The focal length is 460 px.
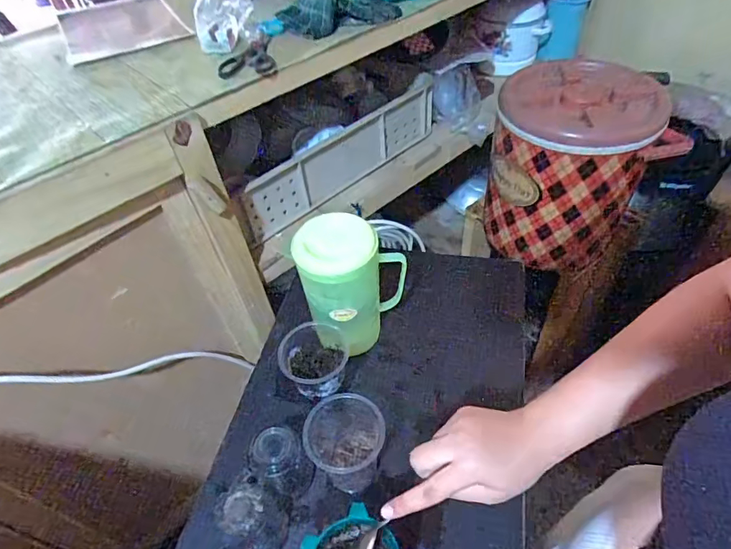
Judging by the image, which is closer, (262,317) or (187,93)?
(187,93)

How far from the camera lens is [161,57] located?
0.753 meters

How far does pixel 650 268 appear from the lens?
91.2cm

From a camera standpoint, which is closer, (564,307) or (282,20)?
(282,20)

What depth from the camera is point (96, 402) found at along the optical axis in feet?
2.545

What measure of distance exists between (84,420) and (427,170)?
34.79 inches

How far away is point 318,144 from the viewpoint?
920mm

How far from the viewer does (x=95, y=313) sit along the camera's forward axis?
2.399 feet

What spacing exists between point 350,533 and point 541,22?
129.3cm

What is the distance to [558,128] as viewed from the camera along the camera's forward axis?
73.2 centimetres

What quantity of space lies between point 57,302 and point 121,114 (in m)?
0.293

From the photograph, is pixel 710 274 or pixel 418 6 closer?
pixel 710 274

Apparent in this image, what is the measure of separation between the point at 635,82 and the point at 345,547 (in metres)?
0.852

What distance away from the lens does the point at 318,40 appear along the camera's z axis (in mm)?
744

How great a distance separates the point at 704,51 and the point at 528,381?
109.8 cm

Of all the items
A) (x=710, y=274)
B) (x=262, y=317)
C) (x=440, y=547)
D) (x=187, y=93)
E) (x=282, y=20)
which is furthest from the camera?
(x=262, y=317)

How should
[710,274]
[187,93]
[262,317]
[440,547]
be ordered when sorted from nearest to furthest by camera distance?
[710,274], [440,547], [187,93], [262,317]

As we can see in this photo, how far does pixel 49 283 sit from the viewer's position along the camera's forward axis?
26.15 inches

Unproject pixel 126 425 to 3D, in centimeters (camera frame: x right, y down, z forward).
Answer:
(-43.0, 27.2, 82.7)

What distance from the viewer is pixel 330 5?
0.754 meters

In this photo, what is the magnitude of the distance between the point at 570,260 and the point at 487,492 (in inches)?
25.10

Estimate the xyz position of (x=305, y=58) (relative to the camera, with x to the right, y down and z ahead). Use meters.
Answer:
(-0.094, -0.339, 0.723)

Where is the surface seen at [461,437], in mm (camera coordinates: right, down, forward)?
(80, 136, 384)
